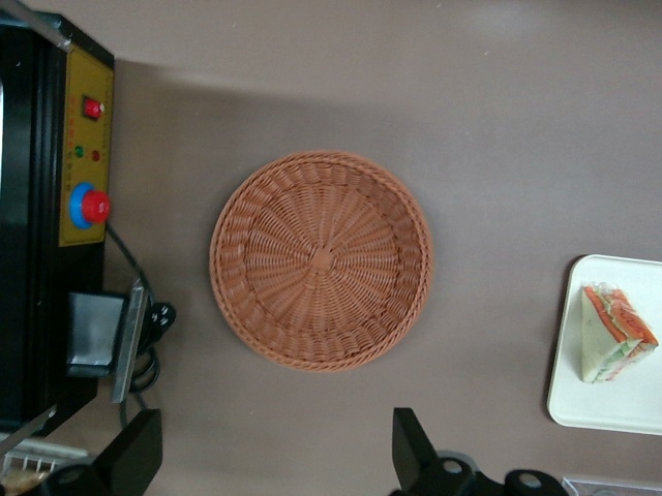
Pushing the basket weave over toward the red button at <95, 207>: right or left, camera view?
left
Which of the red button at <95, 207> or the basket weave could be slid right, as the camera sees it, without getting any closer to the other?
the basket weave
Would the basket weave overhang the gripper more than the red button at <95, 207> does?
yes
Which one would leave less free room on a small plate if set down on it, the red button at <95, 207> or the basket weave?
the basket weave
